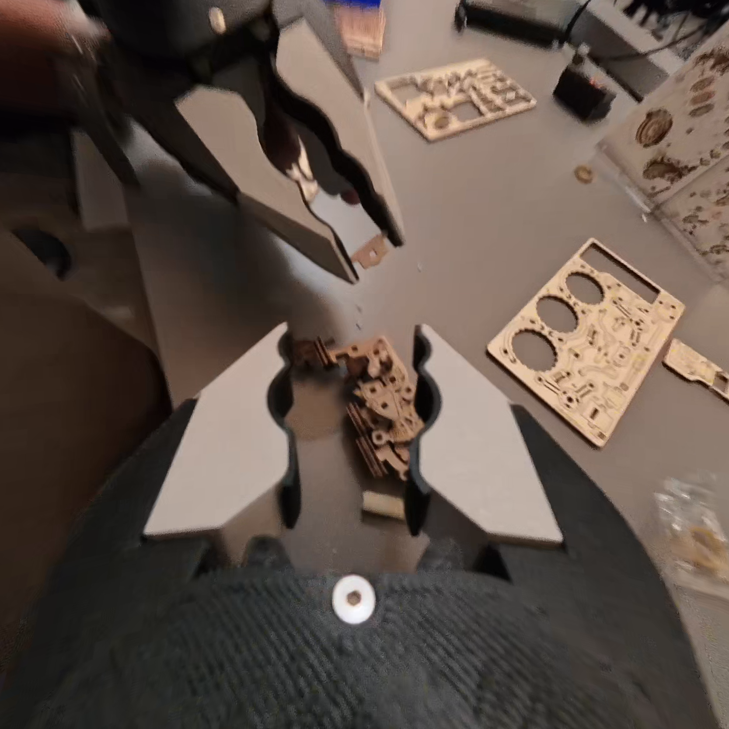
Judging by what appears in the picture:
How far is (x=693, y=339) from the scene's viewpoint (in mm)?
277

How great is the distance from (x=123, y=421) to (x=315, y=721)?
0.535ft

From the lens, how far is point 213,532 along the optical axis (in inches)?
2.45

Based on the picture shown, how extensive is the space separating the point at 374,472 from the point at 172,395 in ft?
0.385

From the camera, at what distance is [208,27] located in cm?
13.6

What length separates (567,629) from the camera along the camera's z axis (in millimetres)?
49

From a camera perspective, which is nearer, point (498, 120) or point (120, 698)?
point (120, 698)

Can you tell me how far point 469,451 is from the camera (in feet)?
0.259

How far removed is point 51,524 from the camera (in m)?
0.127

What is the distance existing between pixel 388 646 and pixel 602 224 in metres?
0.382

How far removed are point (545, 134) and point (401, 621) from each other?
1.513 ft

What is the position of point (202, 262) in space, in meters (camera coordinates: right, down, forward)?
(-0.109, -0.069, 0.231)

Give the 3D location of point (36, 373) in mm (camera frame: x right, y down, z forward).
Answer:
(-142, 4, 149)

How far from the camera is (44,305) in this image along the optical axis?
168 millimetres

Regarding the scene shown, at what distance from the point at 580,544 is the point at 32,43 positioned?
1.069 ft

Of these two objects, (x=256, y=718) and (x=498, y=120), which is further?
(x=498, y=120)

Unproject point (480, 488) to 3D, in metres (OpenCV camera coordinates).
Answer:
(0.023, 0.024, 0.071)

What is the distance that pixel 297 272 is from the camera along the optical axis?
0.241 meters

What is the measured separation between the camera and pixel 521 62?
0.429 m

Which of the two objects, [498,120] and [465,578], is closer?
[465,578]

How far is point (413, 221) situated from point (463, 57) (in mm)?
292
